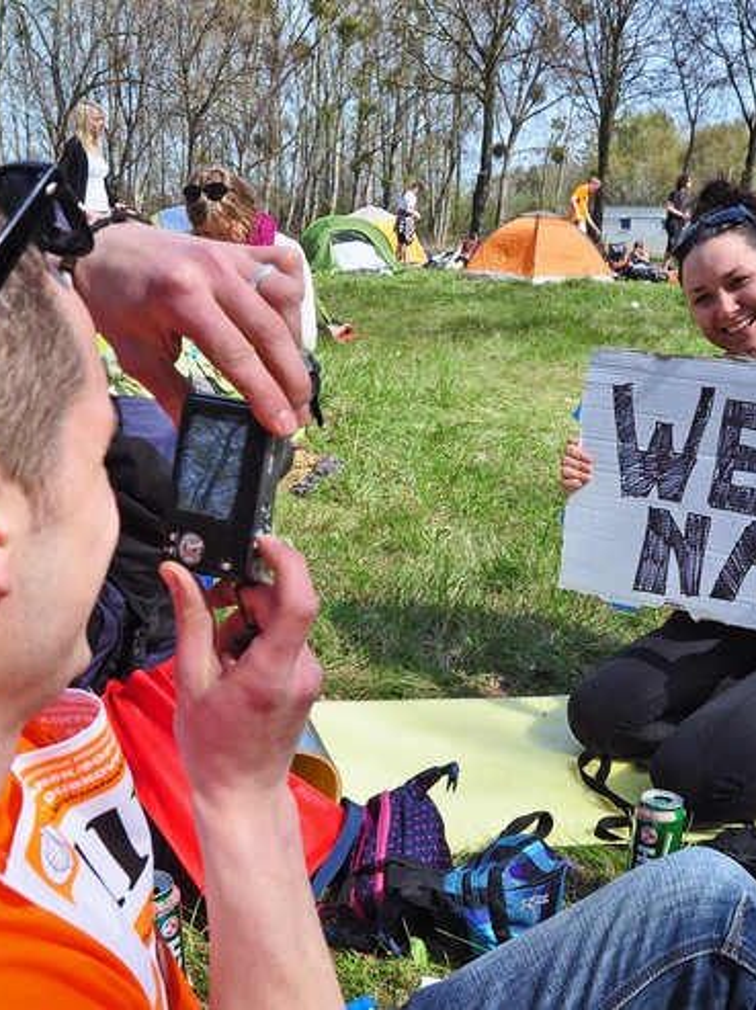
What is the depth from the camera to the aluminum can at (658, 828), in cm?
270.5
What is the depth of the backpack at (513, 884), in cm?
255.7
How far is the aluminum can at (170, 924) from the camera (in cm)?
216.4
